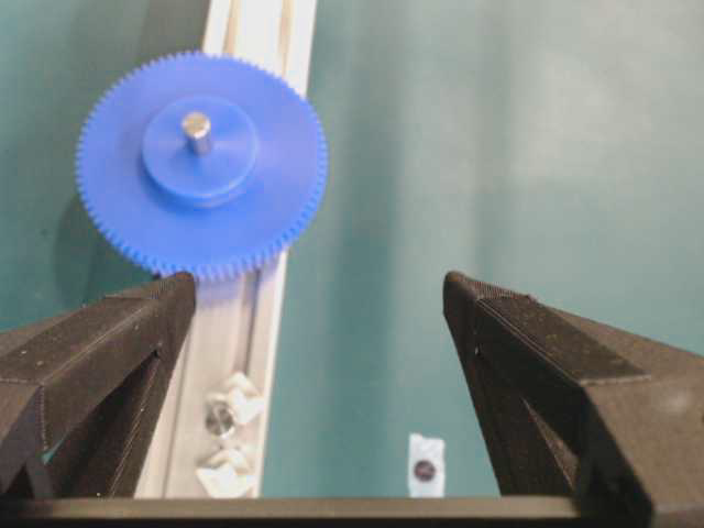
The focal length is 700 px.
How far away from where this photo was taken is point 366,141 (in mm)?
427

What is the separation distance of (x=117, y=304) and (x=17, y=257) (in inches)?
11.43

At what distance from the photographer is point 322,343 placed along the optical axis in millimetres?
385

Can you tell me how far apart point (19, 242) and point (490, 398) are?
12.97 inches

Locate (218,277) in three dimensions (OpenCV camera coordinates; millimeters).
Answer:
(-61, 9, 352)

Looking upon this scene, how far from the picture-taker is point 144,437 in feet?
0.442

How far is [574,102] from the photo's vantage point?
1.450 feet

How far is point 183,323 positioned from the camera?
6.25 inches

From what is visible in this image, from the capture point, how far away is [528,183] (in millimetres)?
425

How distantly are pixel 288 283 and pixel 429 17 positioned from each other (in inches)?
7.76

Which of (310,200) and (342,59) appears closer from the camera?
(310,200)

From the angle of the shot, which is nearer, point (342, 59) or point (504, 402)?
point (504, 402)

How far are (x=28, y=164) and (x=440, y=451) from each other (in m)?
0.283

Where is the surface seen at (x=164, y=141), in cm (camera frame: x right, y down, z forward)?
(-8.4, -5.7, 33.6)

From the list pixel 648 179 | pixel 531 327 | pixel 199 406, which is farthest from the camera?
pixel 648 179

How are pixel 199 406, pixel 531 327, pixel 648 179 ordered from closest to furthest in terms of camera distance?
pixel 531 327 < pixel 199 406 < pixel 648 179

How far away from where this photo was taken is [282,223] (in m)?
0.348

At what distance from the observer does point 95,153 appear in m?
0.347

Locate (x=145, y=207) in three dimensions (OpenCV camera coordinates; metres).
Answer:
(-0.095, -0.025, 0.341)

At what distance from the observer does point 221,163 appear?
1.106 feet

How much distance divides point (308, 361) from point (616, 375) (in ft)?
0.954

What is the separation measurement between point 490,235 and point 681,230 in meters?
0.118

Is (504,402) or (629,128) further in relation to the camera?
(629,128)
